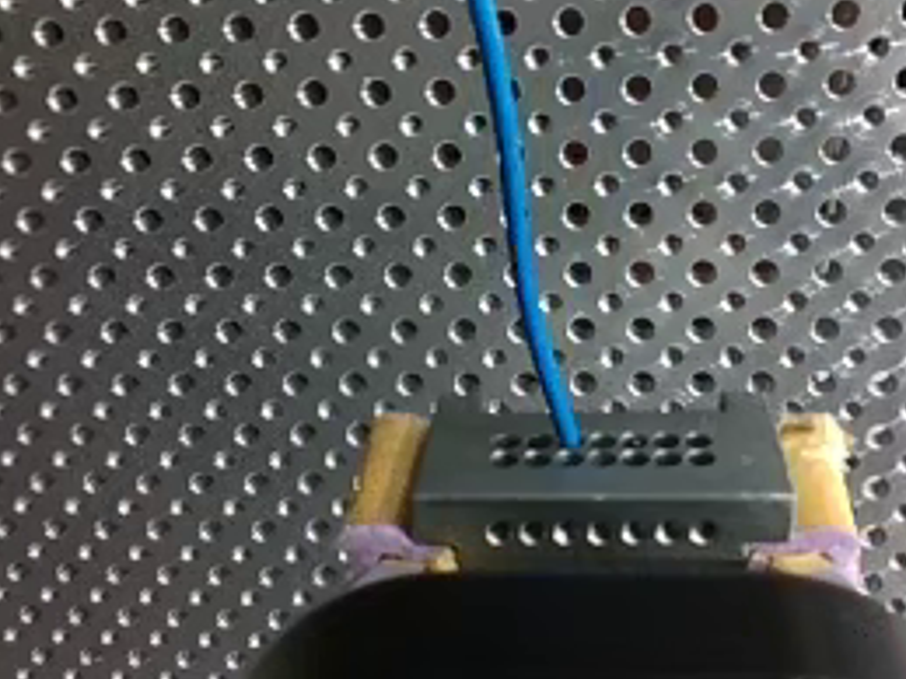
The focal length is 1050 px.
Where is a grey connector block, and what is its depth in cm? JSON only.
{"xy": [673, 491], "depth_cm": 10.7}
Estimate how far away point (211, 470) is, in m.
0.38
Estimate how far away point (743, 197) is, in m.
0.33
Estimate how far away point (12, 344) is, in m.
0.37
